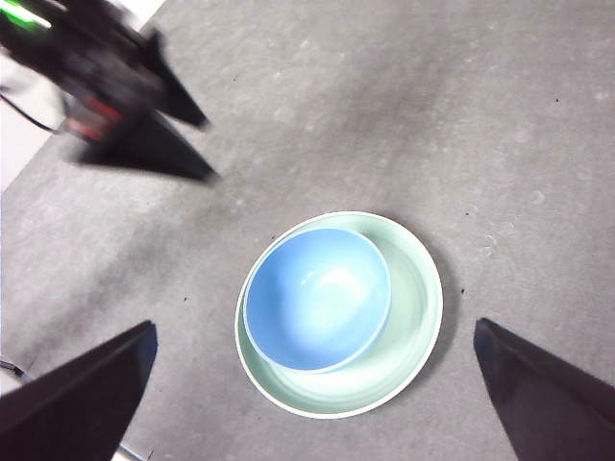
Question: How far must I translate sideways so my jaws align with the whole plate at (353, 389) (metres)?
Answer: 0.033 m to the right

Question: Is the whole plate at (353, 389) still farther away than 0.1 m along the line the tool tip is pointing?
Answer: Yes

Question: tool tip to the blue bowl at (319, 292), distance please
(in metres)
Answer: 0.320 m

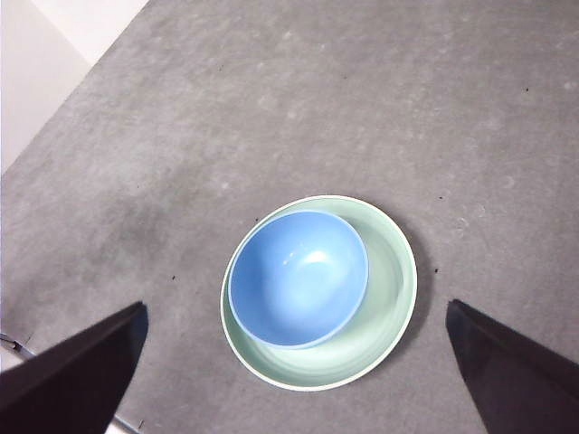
Question: How far must I translate sideways so my jaws align with the whole plate at (332, 363) (metres)?
Answer: 0.033 m to the right

Question: Is the whole plate at (332, 363) still farther away than 0.1 m along the line the tool tip is pointing?
Answer: Yes

Question: tool tip to the blue bowl at (298, 278), distance please
(in metres)
Answer: 0.314 m

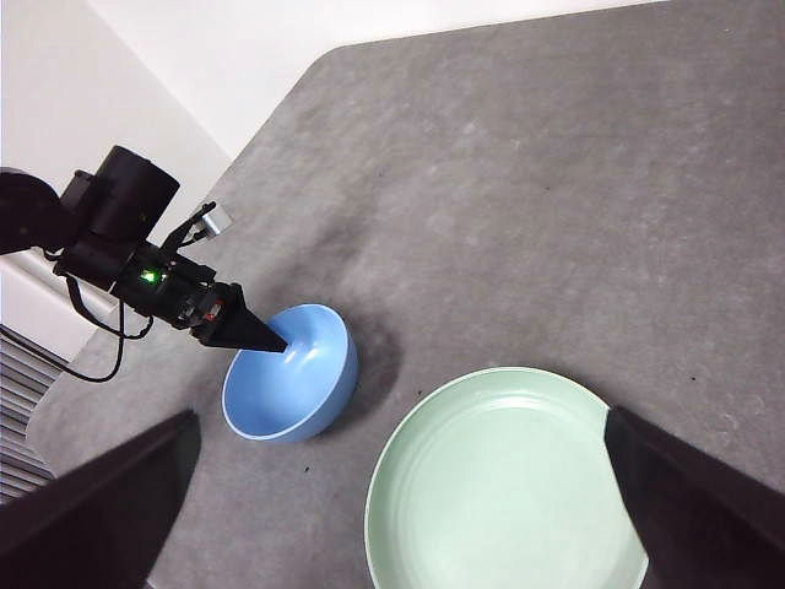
Question: How far must I translate sideways so my jaws align with the whole plate at (494, 491) (metres)?
Answer: 0.066 m to the right

Question: Is the whole plate at (494, 491) still farther away than 0.5 m along the line the tool tip is pointing?
Answer: No

Question: tool tip to the blue bowl at (282, 398), distance please
(in metres)
Answer: 0.434 m

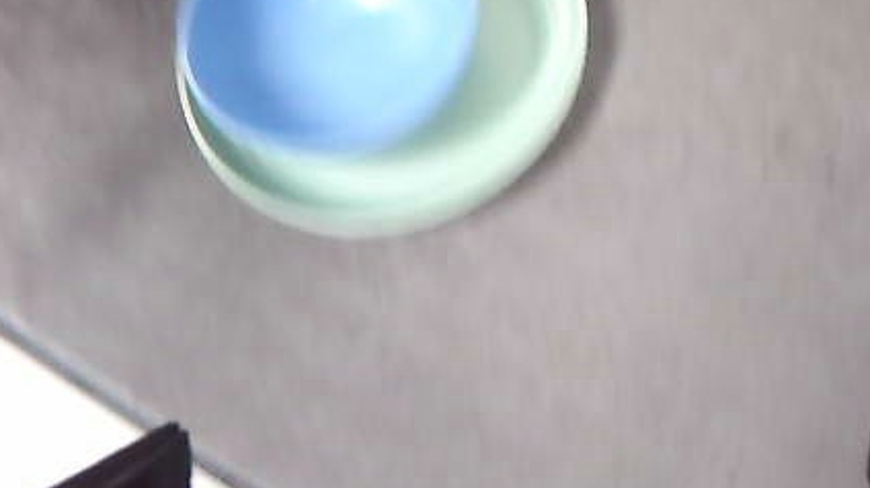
Question: How far must I translate sideways so my jaws align with the blue bowl at (329, 7) (metres)?
Answer: 0.099 m to the left

Question: Is the whole plate at (501, 119) still farther away than 0.6 m along the line the tool tip is pointing?
Answer: No

